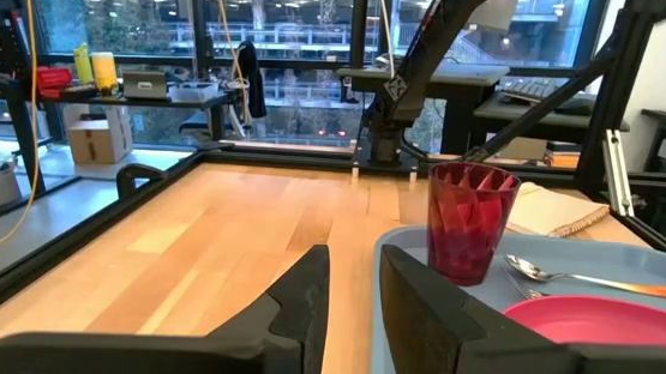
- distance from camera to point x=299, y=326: 61 mm
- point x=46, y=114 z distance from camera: 3486 mm
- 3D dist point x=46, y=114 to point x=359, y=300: 4184 mm
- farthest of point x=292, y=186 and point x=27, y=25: point x=27, y=25
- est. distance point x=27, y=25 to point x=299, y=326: 2686 mm
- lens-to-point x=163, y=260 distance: 437 mm
